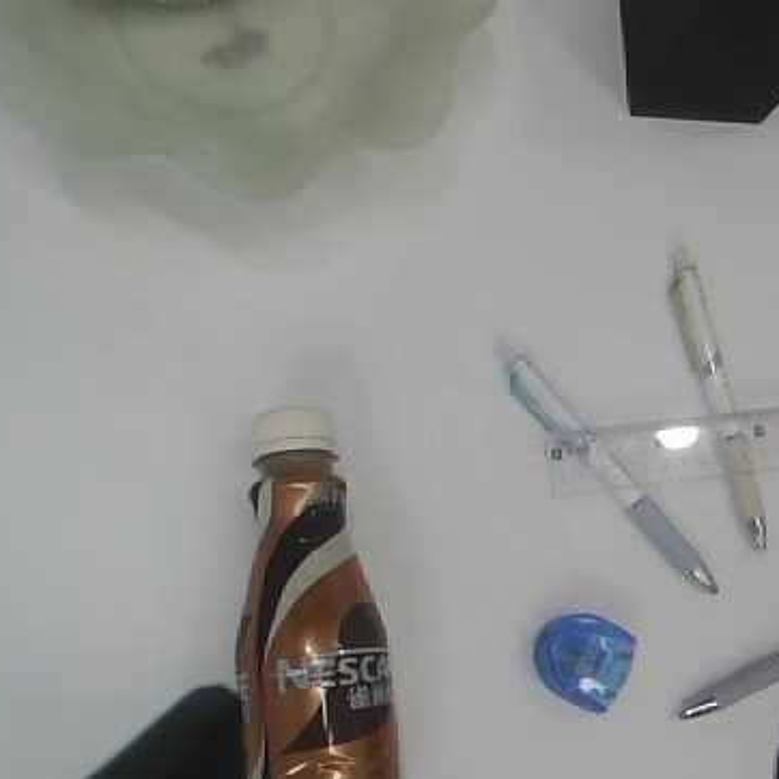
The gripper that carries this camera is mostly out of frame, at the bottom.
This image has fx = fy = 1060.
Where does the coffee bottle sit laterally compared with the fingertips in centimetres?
6.7 centimeters to the left
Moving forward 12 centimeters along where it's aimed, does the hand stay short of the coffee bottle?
yes
